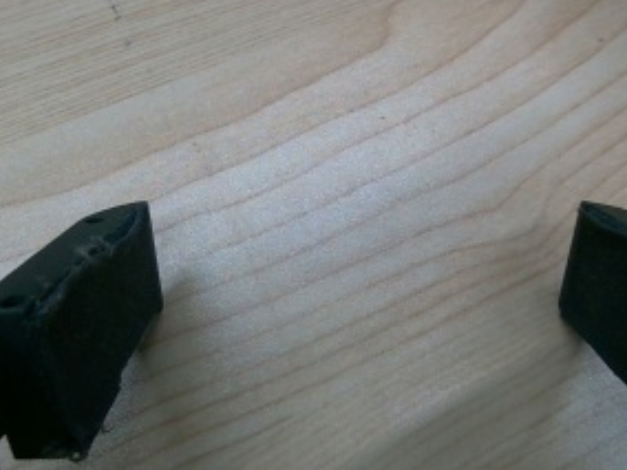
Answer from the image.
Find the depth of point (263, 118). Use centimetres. 11.8cm
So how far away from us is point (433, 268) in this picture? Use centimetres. 10.1cm
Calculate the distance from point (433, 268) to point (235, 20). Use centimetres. 8.6cm
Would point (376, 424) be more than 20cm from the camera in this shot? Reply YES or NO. NO
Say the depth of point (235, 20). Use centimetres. 13.1cm
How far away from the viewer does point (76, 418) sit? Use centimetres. 6.7cm
